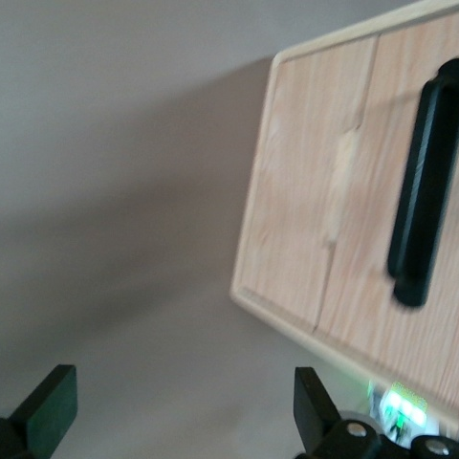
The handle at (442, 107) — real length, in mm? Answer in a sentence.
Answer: Along its longest axis, the handle at (442, 107) measures 195 millimetres.
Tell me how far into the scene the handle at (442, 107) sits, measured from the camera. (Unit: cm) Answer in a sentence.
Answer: The depth of the handle at (442, 107) is 29 centimetres.
